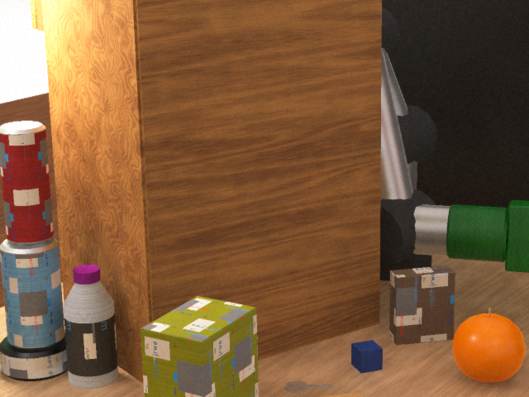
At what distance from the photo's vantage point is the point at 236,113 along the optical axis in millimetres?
1281

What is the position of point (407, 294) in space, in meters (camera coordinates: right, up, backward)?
(0.172, -0.115, -1.393)

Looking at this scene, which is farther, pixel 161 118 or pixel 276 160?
pixel 276 160

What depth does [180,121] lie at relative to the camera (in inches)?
48.88

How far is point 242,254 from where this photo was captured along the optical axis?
132.8cm

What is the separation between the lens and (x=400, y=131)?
1569 mm

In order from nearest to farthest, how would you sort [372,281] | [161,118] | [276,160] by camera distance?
[161,118], [276,160], [372,281]

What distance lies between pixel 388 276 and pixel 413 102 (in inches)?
16.44

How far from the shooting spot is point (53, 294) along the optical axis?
132.3 cm

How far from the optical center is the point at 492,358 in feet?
4.147

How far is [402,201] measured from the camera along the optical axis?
4.914 ft

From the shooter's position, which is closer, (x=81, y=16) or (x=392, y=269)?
(x=81, y=16)

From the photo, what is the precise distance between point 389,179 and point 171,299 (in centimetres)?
37.5

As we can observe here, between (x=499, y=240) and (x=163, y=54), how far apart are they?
0.510 meters

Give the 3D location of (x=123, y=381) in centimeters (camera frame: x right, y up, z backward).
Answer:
(-16.1, -21.0, -132.6)

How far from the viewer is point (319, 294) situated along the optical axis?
1.408 meters

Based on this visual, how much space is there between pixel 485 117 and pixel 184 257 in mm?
755
